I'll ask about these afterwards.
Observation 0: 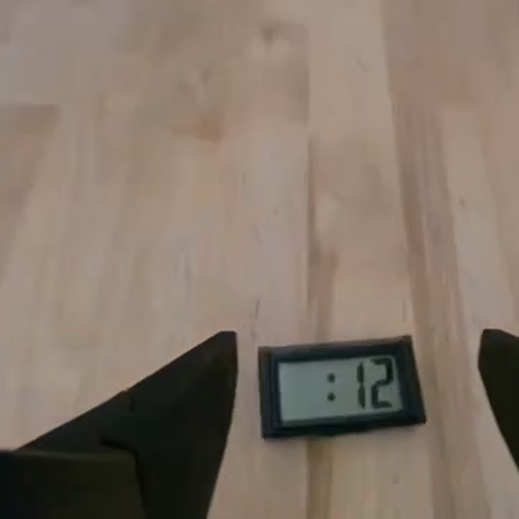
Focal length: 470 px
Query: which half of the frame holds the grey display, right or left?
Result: right
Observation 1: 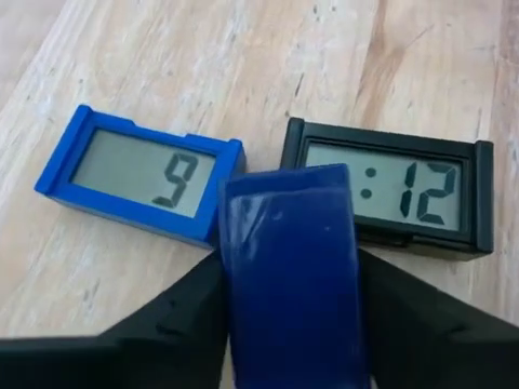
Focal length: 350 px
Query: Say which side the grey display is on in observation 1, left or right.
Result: left
